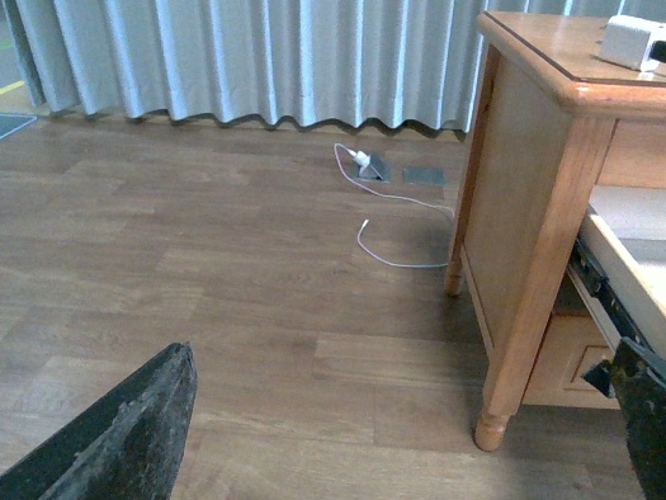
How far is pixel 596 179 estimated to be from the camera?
17.79 inches

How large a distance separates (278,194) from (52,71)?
3.496 ft

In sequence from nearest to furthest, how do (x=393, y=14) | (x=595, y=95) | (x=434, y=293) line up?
(x=595, y=95), (x=434, y=293), (x=393, y=14)

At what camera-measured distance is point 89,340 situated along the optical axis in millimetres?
892

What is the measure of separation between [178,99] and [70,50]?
38.0cm

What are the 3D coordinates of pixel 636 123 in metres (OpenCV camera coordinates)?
(0.257, -0.107, 0.422)

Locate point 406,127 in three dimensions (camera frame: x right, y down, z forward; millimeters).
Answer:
(275, -456, 1892)

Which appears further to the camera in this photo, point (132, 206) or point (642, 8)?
point (642, 8)

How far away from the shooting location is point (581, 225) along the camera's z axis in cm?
50.0

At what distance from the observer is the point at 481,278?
768 mm

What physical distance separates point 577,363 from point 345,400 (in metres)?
0.349

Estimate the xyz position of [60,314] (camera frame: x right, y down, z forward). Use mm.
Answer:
(-510, 120, 951)

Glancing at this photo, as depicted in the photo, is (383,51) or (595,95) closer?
(595,95)

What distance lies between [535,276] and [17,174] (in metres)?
1.499

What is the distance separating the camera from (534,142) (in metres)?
0.517

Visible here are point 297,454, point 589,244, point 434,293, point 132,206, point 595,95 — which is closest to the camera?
point 595,95

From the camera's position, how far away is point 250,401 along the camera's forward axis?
0.777 metres

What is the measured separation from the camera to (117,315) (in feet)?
3.115

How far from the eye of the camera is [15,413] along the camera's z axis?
752 mm

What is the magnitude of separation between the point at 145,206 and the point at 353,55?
85.4 cm

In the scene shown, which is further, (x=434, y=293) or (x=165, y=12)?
(x=165, y=12)

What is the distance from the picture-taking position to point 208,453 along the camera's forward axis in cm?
69.5

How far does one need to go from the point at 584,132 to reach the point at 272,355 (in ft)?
2.006
